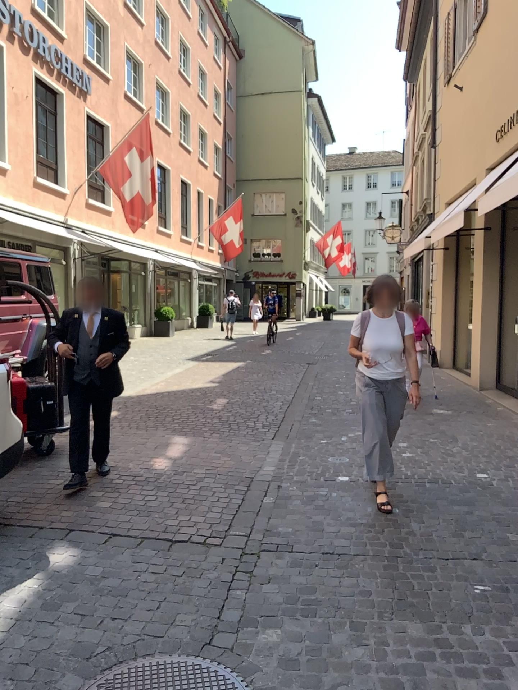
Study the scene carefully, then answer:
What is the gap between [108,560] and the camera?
10.9 ft

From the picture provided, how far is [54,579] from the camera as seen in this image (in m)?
3.10

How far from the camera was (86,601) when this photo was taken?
2.90 metres

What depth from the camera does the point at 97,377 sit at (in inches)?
183

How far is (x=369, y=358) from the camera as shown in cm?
441

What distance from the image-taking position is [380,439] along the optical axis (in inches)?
176

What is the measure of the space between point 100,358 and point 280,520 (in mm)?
1905

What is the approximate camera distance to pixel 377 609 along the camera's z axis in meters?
2.85

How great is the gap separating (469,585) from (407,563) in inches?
14.7

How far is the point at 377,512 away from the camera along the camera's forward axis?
162 inches

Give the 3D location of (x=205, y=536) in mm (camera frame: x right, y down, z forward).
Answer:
(-353, 1243, 3709)

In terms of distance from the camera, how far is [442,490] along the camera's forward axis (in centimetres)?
450

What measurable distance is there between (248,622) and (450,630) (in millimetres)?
939

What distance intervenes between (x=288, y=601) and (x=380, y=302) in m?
2.29

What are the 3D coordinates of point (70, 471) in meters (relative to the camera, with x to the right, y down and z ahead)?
(-1.51, 1.03, 4.60)

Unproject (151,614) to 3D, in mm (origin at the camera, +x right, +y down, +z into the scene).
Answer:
(-528, 1317, 2799)
